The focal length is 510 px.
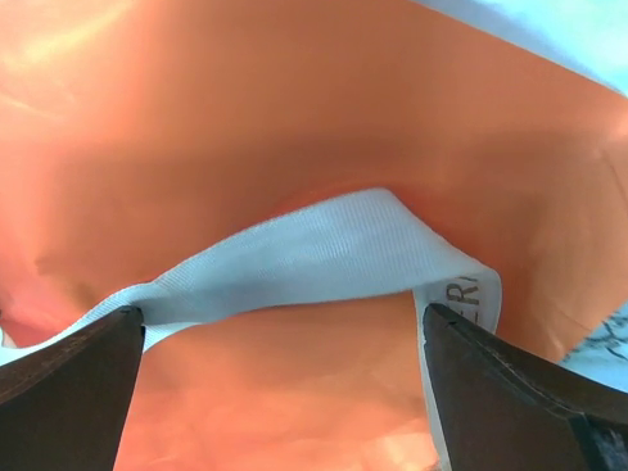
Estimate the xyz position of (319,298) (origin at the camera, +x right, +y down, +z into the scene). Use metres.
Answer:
(0.001, 0.018, 0.147)

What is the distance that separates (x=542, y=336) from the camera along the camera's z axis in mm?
139

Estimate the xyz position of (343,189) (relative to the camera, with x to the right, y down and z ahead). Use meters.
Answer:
(0.008, -0.013, 0.140)

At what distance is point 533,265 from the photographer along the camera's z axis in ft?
0.434

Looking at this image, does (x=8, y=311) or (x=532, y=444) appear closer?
(x=532, y=444)

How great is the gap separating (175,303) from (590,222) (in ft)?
0.377

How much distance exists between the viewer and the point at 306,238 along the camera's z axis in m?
0.136

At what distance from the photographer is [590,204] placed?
12.2 cm

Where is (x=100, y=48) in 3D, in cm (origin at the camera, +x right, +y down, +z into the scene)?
(-5.6, -4.9, 13.2)

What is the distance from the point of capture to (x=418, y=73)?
0.121 m

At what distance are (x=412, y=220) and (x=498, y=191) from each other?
0.022 metres

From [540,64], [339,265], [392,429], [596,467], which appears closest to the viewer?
[596,467]

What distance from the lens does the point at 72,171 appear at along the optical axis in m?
0.148

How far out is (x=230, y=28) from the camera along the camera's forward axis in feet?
0.409

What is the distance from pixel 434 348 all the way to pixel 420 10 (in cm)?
8.5

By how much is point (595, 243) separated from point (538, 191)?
19mm

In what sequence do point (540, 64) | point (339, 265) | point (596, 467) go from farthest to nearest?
point (339, 265)
point (540, 64)
point (596, 467)

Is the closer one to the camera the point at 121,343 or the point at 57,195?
the point at 121,343

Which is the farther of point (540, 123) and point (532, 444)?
point (540, 123)

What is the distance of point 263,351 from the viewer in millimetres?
169

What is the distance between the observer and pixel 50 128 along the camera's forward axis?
0.468 ft

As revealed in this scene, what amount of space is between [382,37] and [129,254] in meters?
0.102

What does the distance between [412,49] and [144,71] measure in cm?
6.9
